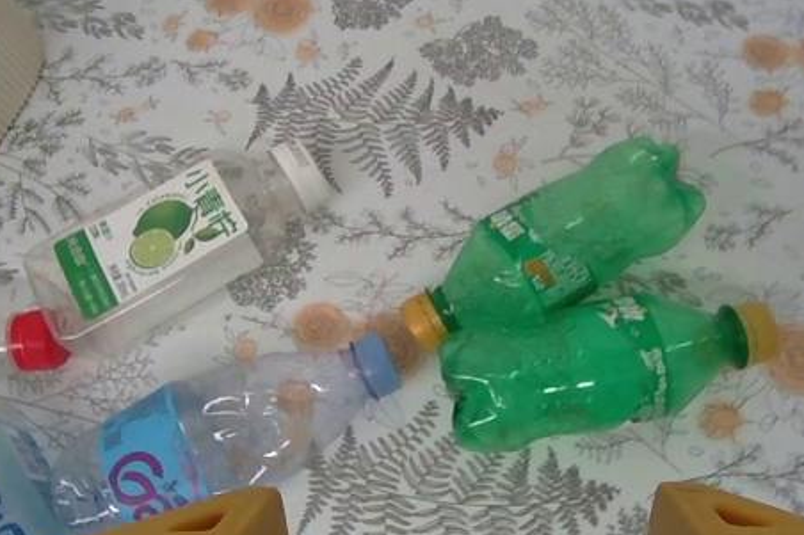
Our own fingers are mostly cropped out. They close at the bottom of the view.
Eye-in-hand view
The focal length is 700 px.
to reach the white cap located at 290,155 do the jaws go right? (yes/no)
no

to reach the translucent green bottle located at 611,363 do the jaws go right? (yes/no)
yes

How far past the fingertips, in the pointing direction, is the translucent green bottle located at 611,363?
The translucent green bottle located at 611,363: 19.1 centimetres.

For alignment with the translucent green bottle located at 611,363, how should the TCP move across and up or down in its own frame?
Move the gripper 6.4 centimetres right and 10.5 centimetres down.

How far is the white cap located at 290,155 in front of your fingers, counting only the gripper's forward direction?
Around 29.9 centimetres forward.

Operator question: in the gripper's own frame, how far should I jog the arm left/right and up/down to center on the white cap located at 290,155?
The alignment correction needed for the white cap located at 290,155 in the gripper's frame is 9.5 centimetres left and 4.3 centimetres down.

